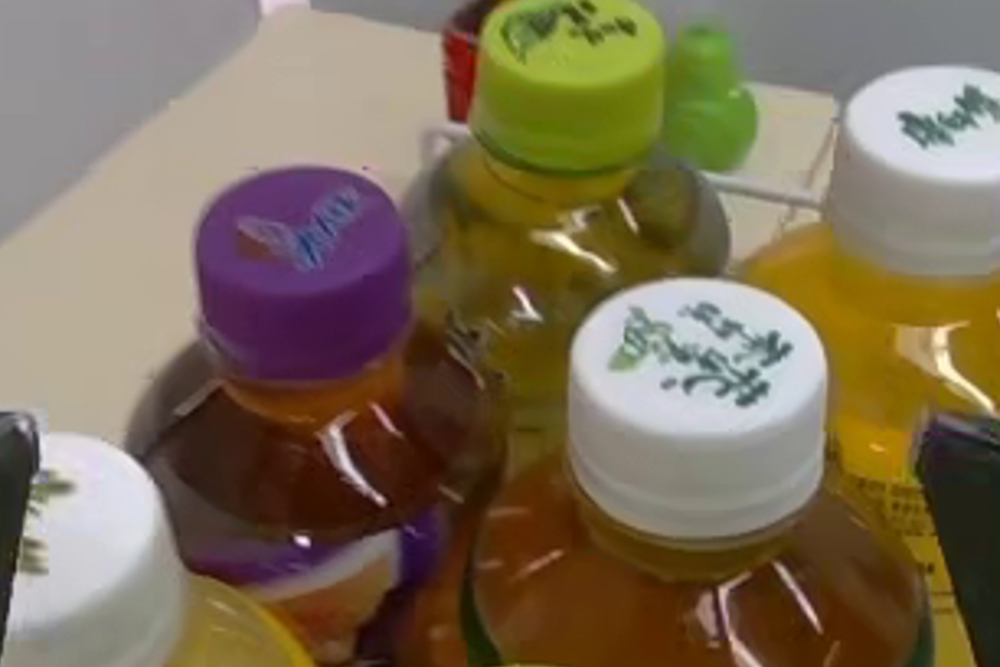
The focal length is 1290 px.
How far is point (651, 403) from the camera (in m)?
0.153
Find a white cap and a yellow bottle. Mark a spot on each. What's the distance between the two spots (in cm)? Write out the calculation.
White cap: pixel (700, 374), depth ≈ 15.6 cm
Yellow bottle: pixel (933, 286), depth ≈ 19.6 cm
Offset across the image ≈ 4.7 cm
Depth offset = 19.6 - 15.6 = 4.0 cm
Total distance = √(offset across the image² + depth offset²) = √(4.7² + 4.0²) = 6.2 cm
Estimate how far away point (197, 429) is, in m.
0.203
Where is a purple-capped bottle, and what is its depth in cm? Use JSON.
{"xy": [321, 443], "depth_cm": 19.6}
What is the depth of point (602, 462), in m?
0.159
